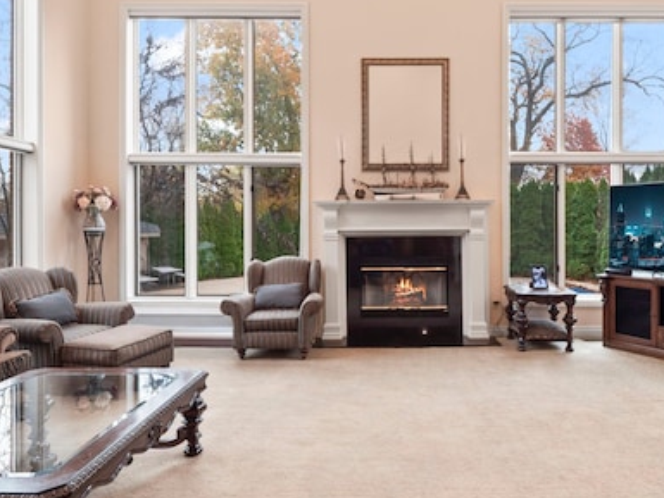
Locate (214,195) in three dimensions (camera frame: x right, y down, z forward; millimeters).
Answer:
(-1241, -591, 7010)

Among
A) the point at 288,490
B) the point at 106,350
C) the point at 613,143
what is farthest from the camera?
the point at 613,143

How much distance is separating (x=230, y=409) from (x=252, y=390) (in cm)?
49

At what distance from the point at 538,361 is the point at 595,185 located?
224 cm

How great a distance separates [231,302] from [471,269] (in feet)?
7.62

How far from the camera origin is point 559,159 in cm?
652

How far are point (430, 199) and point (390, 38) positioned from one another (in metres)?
1.77

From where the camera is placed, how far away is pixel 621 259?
587 cm

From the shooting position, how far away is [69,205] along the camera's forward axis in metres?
6.68

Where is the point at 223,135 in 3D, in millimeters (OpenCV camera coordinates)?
(-1151, -1240, 6948)

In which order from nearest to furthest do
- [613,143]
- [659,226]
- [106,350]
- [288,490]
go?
[288,490], [106,350], [659,226], [613,143]

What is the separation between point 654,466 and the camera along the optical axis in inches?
122

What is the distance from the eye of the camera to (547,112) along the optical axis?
6.57 meters

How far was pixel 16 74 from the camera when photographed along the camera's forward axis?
6.02 metres

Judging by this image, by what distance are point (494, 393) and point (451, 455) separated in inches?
50.1

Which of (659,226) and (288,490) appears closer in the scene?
(288,490)

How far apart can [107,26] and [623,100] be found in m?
5.60

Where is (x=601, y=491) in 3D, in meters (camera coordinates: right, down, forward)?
(1.23, 1.11, 2.85)

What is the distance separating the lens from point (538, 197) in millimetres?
6615

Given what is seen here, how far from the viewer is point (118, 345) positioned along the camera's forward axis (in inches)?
180

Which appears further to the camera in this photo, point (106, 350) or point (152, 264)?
point (152, 264)

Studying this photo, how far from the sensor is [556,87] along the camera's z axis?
257 inches

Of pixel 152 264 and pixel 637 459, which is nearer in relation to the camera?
pixel 637 459
